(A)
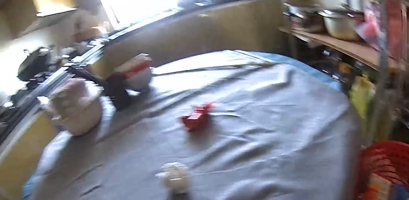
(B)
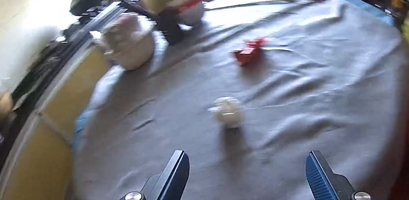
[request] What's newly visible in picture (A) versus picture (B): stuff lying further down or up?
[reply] up
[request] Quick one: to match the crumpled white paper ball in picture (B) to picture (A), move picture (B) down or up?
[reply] down
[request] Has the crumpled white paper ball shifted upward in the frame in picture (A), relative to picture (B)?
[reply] no
